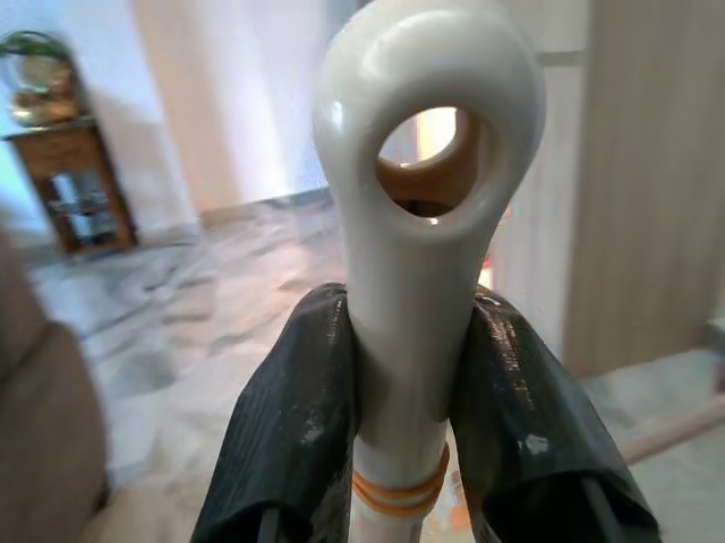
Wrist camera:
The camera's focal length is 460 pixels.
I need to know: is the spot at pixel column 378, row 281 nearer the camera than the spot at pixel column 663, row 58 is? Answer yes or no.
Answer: Yes
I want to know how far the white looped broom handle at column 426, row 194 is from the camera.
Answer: 0.067 m from the camera.
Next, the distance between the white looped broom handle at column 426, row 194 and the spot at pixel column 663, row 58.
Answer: Straight line: 1.019 m.
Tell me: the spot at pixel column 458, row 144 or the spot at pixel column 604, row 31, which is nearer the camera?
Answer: Should be the spot at pixel column 458, row 144.
